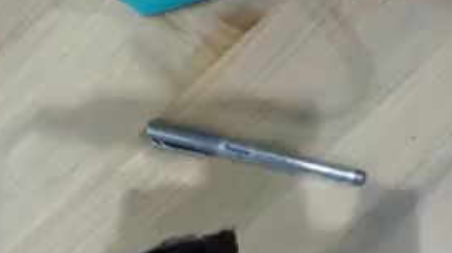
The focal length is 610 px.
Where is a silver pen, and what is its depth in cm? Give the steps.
Location: (180, 138)
Edges: (145, 129), (361, 184)
Size in pixels = sqrt((361 - 145)**2 + (184 - 129)**2) = 223 px
Actual size ~ 14.2 cm
Depth = focal length * actual size / size in pixels = 610 * 14.2 / 223 = 38.8 cm
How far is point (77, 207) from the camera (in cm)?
38.1
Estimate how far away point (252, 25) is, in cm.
38.3
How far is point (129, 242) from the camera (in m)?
0.39
